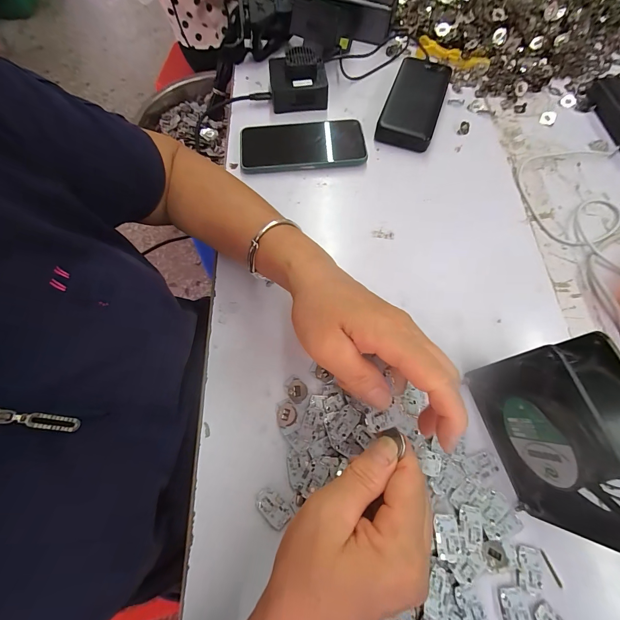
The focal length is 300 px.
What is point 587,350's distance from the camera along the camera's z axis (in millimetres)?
198

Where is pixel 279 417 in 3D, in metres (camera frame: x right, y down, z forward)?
(-0.028, 0.098, 0.279)

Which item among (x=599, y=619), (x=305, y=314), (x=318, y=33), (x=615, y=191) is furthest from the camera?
(x=318, y=33)

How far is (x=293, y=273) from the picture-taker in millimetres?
218

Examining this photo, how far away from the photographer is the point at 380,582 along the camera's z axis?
149 mm

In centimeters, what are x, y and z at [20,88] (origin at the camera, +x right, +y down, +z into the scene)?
(-17.7, -13.5, 18.6)

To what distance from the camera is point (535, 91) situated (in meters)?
0.443

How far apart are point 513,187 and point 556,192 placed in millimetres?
53

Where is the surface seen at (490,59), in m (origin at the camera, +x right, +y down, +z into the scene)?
(0.276, -0.383, 0.452)

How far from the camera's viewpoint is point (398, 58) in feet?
1.544

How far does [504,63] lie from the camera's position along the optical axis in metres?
0.454

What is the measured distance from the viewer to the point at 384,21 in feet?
1.526

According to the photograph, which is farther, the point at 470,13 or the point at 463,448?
the point at 470,13

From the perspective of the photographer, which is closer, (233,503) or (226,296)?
(233,503)

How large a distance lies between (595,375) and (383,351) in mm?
143

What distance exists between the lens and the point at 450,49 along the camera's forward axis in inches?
18.04

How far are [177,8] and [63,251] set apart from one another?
2.752ft

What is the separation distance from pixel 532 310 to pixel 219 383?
1.083 ft

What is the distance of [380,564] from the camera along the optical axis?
0.494ft

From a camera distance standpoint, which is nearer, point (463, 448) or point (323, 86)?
point (463, 448)

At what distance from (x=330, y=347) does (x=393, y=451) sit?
0.238 feet

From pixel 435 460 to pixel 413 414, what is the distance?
1.54 inches

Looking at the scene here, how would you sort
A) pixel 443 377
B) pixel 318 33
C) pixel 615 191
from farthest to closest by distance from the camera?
pixel 318 33, pixel 615 191, pixel 443 377
